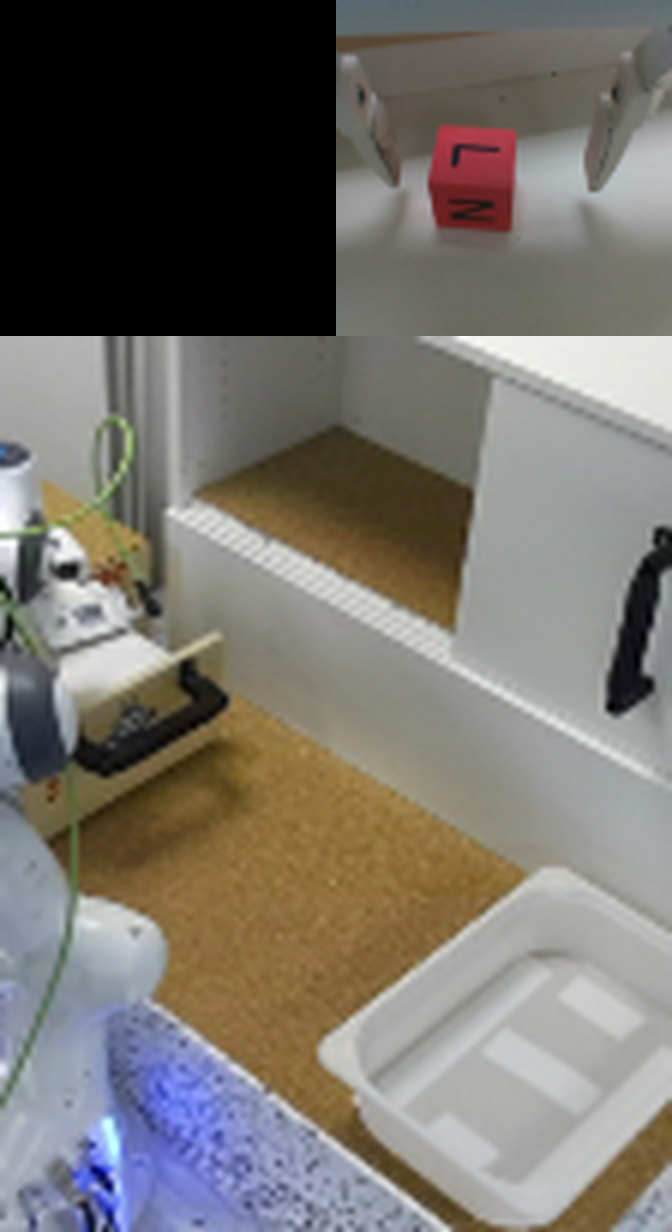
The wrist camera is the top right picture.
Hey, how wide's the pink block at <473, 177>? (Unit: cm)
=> Around 3.4 centimetres, I'd say.
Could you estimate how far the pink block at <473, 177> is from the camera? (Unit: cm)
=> I'd estimate 16.9 centimetres.
